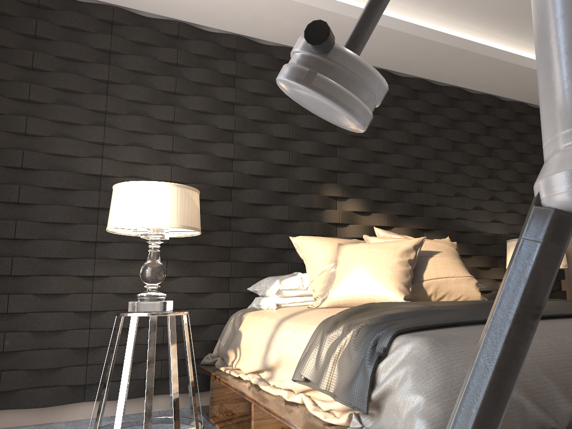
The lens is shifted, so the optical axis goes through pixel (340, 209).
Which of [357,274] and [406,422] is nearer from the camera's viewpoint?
[406,422]

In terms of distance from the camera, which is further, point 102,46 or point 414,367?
point 102,46

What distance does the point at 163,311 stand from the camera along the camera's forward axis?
2.50m

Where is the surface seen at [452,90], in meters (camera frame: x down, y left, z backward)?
(-1.05, -1.00, -4.36)

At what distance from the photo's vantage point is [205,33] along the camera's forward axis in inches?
134

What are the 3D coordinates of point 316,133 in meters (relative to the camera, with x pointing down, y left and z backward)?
(-0.57, 0.18, -3.68)

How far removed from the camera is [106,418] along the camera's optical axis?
2780 millimetres

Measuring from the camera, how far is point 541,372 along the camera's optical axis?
139 centimetres

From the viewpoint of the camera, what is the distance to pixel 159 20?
325 centimetres

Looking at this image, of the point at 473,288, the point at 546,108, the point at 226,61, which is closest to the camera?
the point at 546,108

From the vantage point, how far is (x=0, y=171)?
2.71 m

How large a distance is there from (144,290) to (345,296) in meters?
1.28

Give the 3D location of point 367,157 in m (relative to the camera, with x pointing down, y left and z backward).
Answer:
(-0.41, -0.21, -3.82)

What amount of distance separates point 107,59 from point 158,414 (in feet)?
7.16

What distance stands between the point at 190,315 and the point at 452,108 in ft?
9.11

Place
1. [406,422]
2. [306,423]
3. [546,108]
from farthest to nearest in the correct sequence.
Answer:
[306,423]
[406,422]
[546,108]

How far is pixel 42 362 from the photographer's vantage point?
2.64 metres

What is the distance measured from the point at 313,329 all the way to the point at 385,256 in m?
0.65

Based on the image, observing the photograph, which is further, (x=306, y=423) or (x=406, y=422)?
(x=306, y=423)

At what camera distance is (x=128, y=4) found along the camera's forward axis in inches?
122

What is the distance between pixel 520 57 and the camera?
4000mm

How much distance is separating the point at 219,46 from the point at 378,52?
1187mm

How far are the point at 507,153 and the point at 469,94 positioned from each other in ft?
2.13
